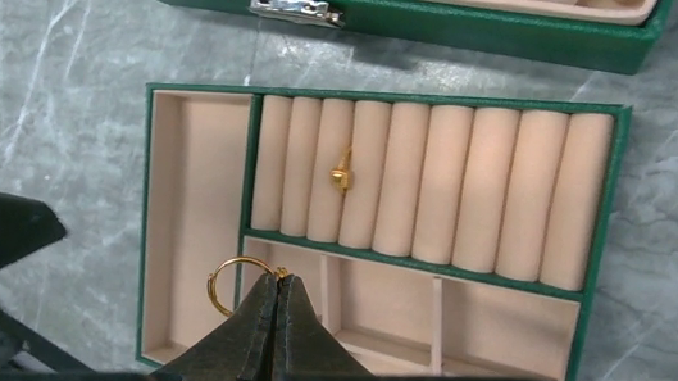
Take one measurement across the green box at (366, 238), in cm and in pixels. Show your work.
Actual size: about 21.5 cm
Opposite edges: (144, 224), (601, 253)
Size in the image = sqrt((601 - 144)^2 + (253 - 224)^2) = 458 px
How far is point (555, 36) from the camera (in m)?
0.152
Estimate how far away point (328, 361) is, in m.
0.085
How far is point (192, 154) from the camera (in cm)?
27.6
